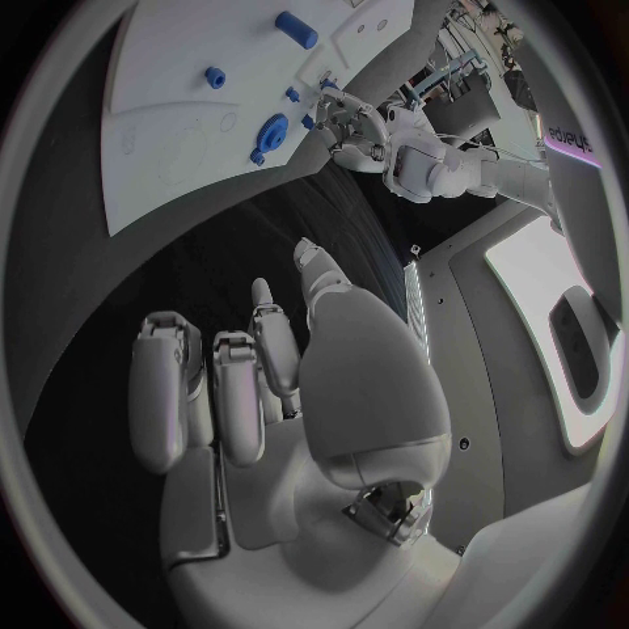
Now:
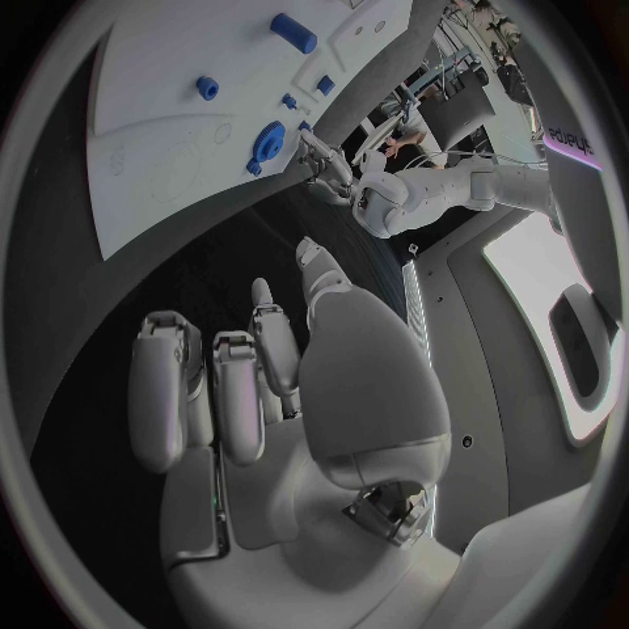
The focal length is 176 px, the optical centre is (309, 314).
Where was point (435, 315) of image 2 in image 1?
[436, 316]
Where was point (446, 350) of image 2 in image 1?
[445, 352]
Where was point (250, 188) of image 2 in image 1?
[254, 178]
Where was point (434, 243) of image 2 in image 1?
[436, 245]
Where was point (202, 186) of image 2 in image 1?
[207, 172]
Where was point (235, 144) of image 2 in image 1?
[239, 134]
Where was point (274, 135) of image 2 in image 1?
[277, 127]
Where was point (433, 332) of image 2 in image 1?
[433, 334]
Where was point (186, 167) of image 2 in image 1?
[193, 151]
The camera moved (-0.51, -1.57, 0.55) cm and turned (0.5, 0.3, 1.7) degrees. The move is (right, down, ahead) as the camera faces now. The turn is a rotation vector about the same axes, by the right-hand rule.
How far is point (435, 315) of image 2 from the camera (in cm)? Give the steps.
In image 1: (436, 316)
Lens distortion: too large to triangulate
Estimated depth ≈ 178.9 cm
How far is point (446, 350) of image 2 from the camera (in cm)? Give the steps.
In image 1: (445, 352)
Lens distortion: too large to triangulate
Estimated depth ≈ 146.4 cm
